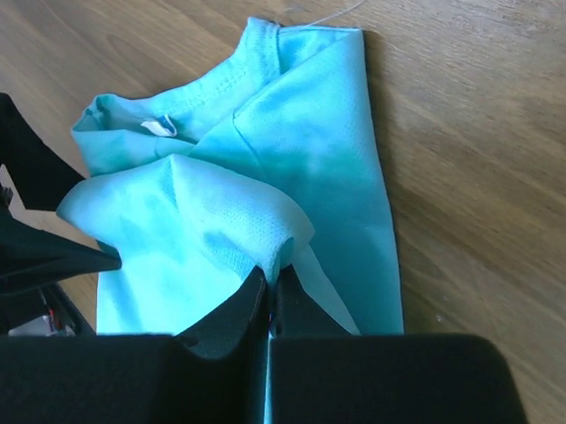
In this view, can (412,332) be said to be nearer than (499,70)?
No

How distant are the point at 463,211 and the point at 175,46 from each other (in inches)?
7.01

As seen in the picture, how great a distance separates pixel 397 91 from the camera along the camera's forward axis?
0.487ft

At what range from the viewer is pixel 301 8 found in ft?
0.536

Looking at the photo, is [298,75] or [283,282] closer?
[283,282]

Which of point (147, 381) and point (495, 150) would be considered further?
point (495, 150)

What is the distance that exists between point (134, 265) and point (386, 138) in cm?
20.6

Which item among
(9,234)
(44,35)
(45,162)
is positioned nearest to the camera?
(9,234)

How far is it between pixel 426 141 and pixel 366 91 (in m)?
0.031

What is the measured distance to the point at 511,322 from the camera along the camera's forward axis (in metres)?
0.148

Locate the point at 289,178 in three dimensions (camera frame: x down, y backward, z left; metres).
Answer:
(-0.016, -0.184, -0.003)

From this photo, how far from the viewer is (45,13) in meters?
0.314

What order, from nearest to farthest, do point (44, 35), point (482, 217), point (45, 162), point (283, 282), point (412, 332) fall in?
1. point (283, 282)
2. point (482, 217)
3. point (412, 332)
4. point (45, 162)
5. point (44, 35)

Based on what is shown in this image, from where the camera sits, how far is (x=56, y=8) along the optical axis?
0.984 feet

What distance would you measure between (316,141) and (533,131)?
81mm

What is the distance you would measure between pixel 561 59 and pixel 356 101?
6.7 centimetres

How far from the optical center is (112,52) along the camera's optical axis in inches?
10.55

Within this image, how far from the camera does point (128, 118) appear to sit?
256mm

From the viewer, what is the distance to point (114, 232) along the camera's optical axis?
0.857 feet

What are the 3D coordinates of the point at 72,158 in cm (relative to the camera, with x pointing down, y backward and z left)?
(-5.1, -37.2, 20.0)

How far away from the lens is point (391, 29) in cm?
14.3

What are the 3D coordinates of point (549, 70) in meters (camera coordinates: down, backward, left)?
(-0.043, -0.116, -0.081)

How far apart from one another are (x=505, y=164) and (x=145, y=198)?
0.622 feet
